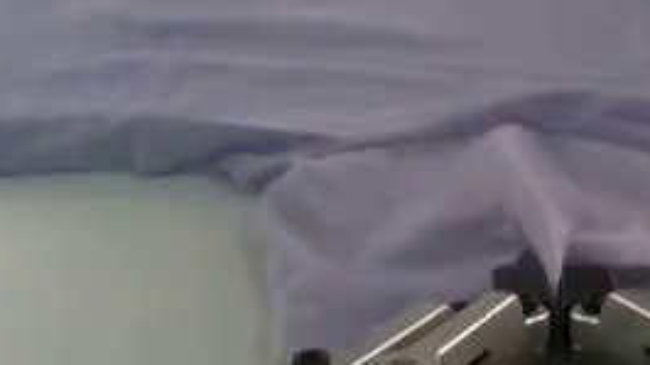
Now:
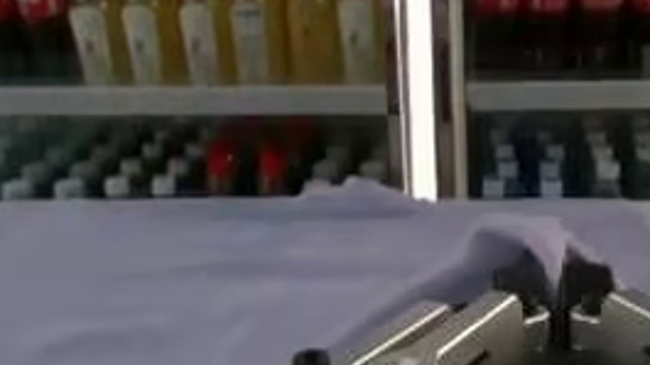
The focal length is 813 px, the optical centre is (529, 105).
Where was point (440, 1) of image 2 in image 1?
out of view
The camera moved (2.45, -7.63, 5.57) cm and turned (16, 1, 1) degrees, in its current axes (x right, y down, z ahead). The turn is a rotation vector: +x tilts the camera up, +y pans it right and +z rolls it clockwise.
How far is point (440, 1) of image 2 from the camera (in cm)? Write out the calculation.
Same point in image 1: out of view, so can't triangulate
Depth ≈ 103.4 cm
